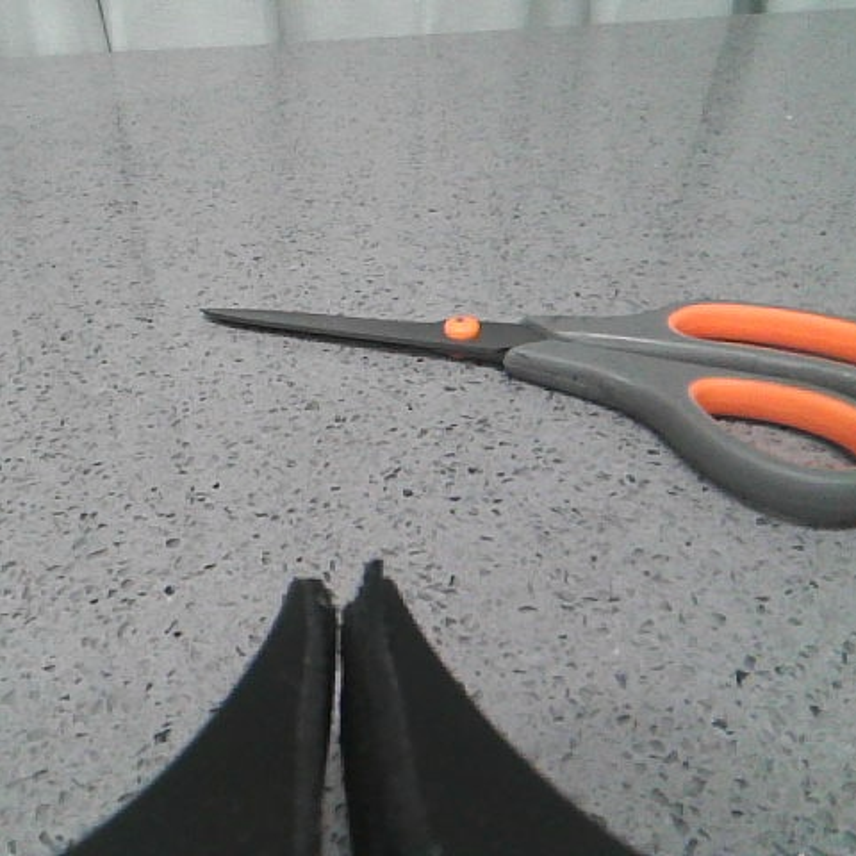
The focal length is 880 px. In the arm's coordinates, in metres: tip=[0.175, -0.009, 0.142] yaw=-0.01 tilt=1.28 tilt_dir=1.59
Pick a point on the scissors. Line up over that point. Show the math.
Scissors: pixel (626, 357)
Spot straight below the gripper: (360, 809)
Error right in the picture ≈ 0.073 m
Error up in the picture ≈ 0.115 m
Picture right, in the arm's axes = (cos(yaw), sin(yaw)) = (cos(-0.01), sin(-0.01)) = (1.000, -0.010)
Picture up, in the arm's axes = (-sin(yaw), cos(yaw)) = (0.010, 1.000)
Move = error right × picture right + error up × picture up = 0.073 × (1.000, -0.010) + 0.115 × (0.010, 1.000) = (0.074, 0.114) m
Target = tip + move = (0.175, -0.009) + (0.074, 0.114) = (0.249, 0.105) m
Distance to move = √(0.074² + 0.114²) = 0.136 m
Lined up before moving (within 0.02 m)? 0.136 ≥ 0.02, so no
